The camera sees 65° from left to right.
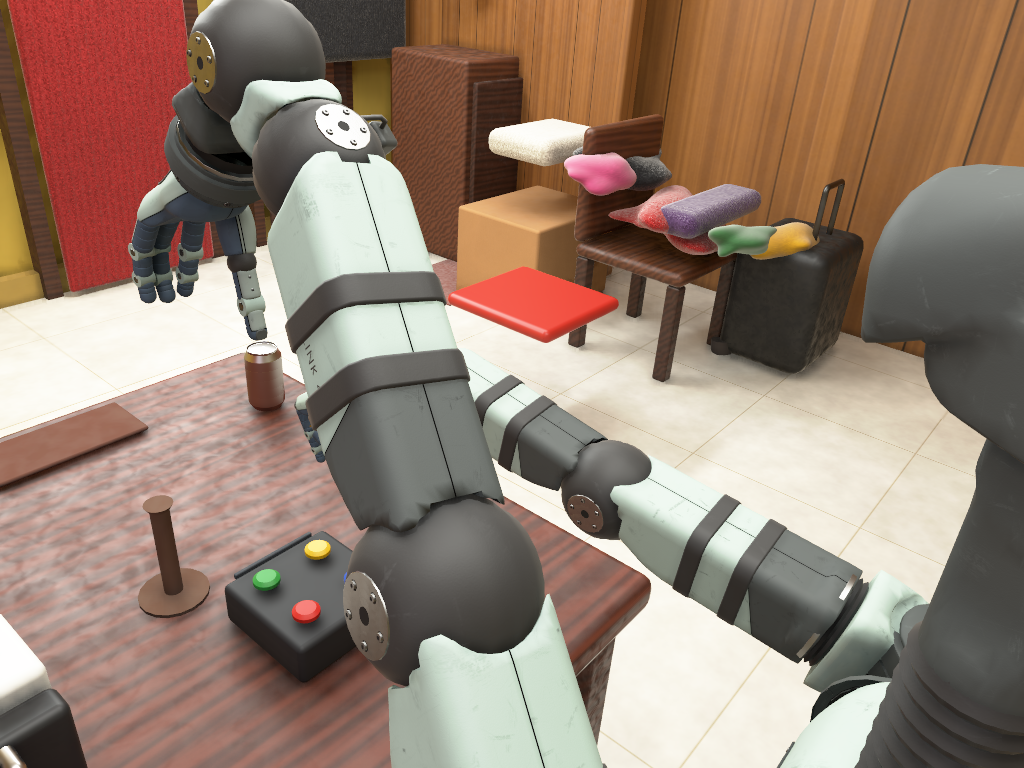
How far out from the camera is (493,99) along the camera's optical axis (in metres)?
4.107

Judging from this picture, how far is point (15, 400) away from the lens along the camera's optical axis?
293.6cm

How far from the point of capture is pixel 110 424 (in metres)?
1.408

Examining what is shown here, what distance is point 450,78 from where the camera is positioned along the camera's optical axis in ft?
13.206

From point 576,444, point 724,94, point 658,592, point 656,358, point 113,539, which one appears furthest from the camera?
point 724,94

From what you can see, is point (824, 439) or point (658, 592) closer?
point (658, 592)

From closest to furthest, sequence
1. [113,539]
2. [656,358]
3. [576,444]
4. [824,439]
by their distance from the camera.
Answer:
[576,444], [113,539], [824,439], [656,358]

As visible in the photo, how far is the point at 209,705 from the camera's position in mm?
932

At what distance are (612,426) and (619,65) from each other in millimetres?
1870

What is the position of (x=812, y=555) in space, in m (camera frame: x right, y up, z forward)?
(0.244, -0.139, 0.655)

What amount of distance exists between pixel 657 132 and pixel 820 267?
920mm

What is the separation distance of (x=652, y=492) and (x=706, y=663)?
1530mm

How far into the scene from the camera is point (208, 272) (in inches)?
161.94

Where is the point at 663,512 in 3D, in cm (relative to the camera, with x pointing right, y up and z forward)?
(12.8, -10.8, 68.0)

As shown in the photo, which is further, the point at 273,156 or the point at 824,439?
the point at 824,439

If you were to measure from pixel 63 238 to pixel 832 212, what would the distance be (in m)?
3.379

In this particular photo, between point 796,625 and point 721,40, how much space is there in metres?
3.780

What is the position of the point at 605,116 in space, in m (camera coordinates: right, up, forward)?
(0.462, 1.322, 3.988)

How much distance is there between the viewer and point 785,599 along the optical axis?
62.7 centimetres

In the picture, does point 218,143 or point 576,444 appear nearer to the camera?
point 218,143

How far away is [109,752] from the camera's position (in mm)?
872

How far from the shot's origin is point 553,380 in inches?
130.88

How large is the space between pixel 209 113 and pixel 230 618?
2.544 ft
